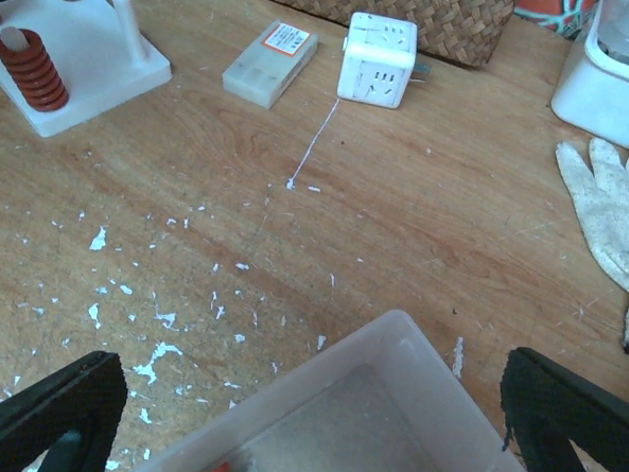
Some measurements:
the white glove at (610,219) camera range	13.1 inches.
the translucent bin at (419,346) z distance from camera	7.9 inches.
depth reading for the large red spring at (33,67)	11.0 inches.
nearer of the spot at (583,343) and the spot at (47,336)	The spot at (47,336).
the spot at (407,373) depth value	8.8 inches.
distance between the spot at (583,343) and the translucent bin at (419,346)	6.4 inches.
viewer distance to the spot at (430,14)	14.7 inches.
